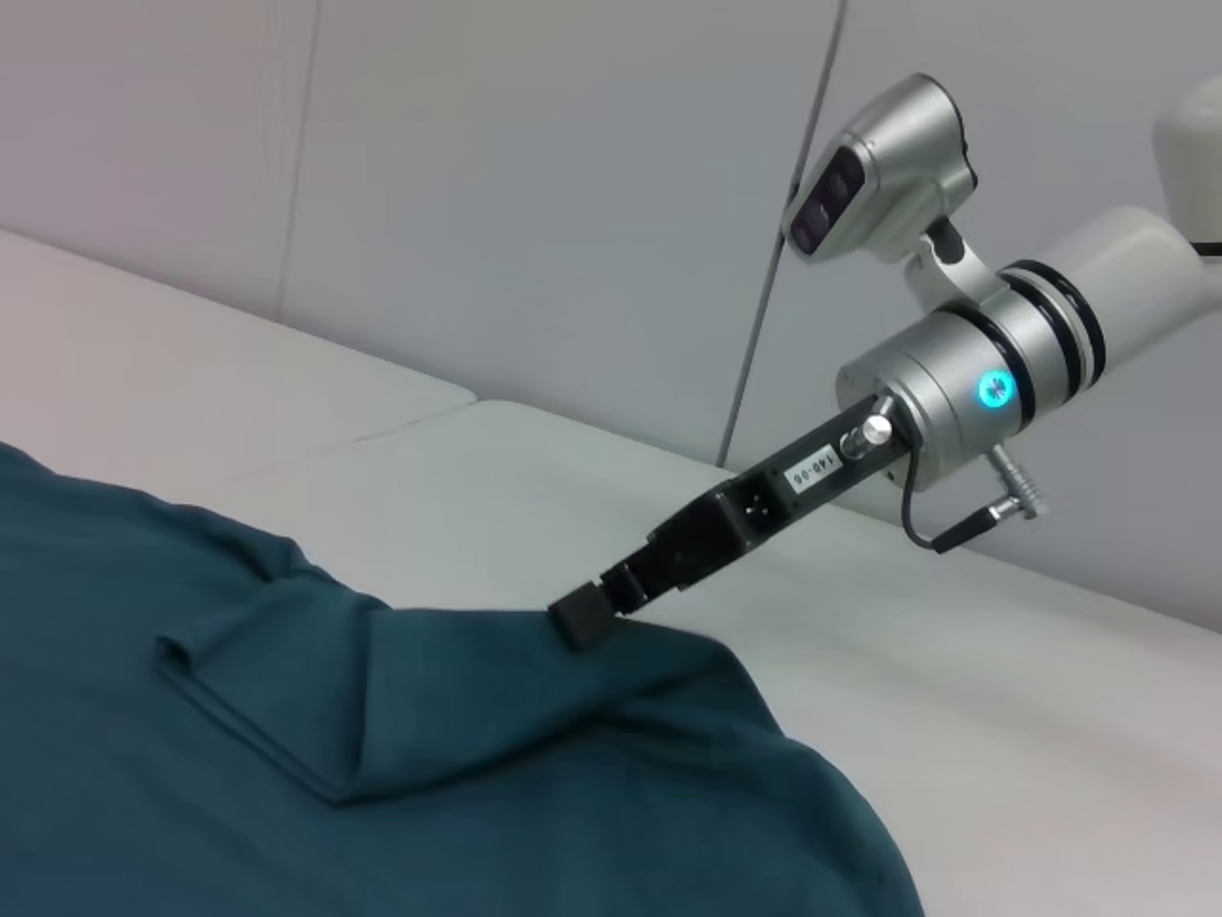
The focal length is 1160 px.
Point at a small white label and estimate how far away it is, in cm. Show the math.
Position in the image: (825, 463)
Opposite edges: (791, 483), (837, 455)
Size in pixels = √((837 - 791)² + (483 - 455)²) = 54 px
True size ≈ 2.1 cm
Distance = focal length × true size / size in pixels = 1160 × 2.1 / 54 = 45.1 cm
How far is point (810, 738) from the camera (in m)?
0.485
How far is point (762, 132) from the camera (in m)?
0.793
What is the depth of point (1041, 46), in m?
0.726
